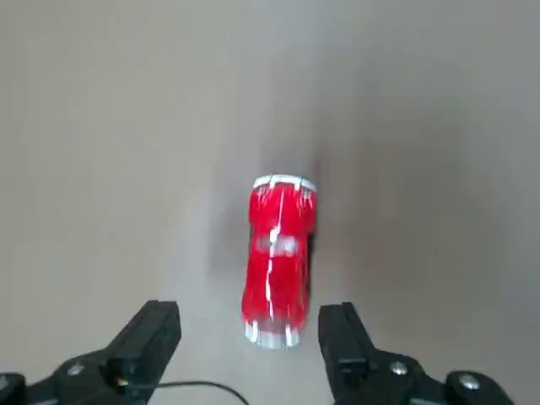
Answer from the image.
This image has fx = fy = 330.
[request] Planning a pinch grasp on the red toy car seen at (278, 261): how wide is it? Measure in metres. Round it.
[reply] Maybe 0.04 metres.
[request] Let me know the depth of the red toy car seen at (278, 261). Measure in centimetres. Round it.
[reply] The depth is 21 centimetres.
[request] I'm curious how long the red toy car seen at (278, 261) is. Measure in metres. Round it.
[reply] I make the red toy car seen at (278, 261) about 0.12 metres.
